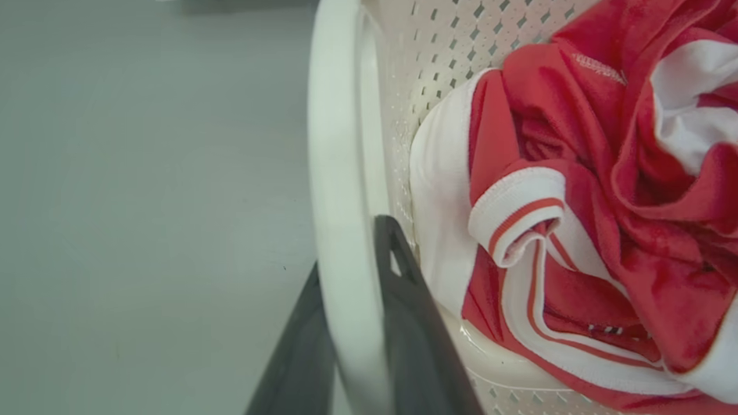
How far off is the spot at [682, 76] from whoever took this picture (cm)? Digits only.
16.2
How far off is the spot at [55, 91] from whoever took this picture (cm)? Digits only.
19.8
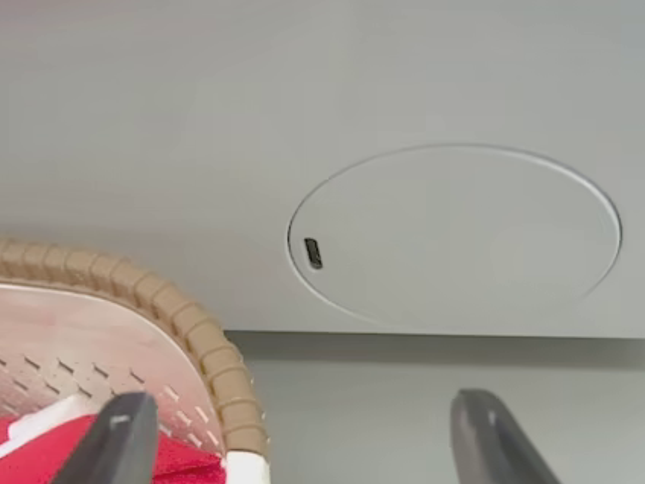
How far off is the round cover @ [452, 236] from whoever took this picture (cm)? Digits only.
29.0
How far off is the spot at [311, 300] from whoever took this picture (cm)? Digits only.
32.6
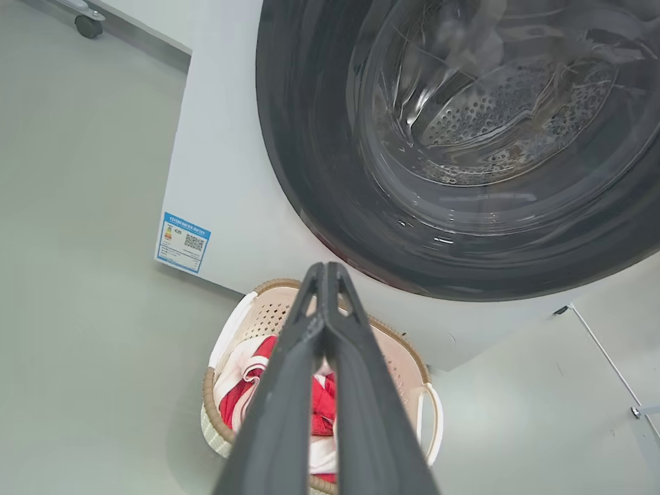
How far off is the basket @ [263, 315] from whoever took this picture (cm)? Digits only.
50.2
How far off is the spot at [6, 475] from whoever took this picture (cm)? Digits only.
32.3
